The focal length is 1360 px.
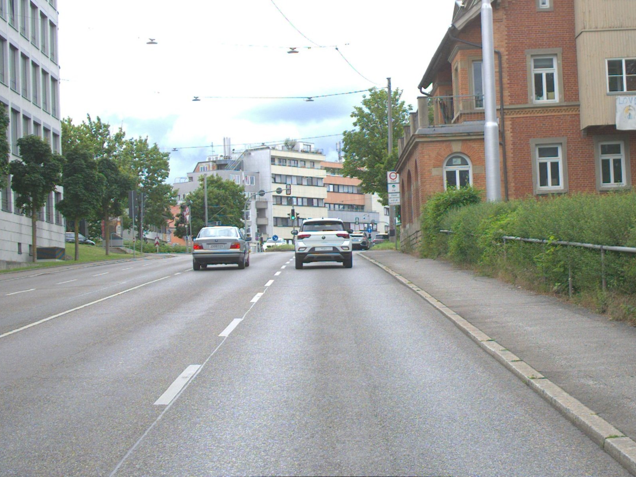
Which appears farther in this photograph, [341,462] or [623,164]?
[623,164]

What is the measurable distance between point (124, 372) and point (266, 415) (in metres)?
3.47

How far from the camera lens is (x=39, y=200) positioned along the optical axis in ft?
216

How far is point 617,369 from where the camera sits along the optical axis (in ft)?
40.7

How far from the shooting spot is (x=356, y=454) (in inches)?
342

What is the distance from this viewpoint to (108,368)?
550 inches

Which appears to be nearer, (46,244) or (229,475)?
(229,475)

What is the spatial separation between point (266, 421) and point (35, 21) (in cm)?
6946

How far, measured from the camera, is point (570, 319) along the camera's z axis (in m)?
17.6

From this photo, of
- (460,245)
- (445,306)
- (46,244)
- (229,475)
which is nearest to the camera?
(229,475)

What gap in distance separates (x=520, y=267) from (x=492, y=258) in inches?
245

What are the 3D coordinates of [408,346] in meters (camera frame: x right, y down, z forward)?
(1.04, 1.25, 15.76)

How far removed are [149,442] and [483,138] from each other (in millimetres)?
42067

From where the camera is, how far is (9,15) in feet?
227

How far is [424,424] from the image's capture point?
32.7 feet

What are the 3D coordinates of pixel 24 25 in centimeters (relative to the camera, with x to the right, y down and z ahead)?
(-1587, -1143, 7370)

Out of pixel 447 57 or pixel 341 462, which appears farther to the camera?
pixel 447 57

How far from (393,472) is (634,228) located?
1050 cm

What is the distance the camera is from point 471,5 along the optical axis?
204 ft

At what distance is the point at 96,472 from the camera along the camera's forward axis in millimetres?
8147

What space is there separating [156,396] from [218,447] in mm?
2692

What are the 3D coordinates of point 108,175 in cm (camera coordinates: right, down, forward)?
(-1170, -351, 7633)

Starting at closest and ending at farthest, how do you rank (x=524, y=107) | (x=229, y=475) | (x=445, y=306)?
1. (x=229, y=475)
2. (x=445, y=306)
3. (x=524, y=107)
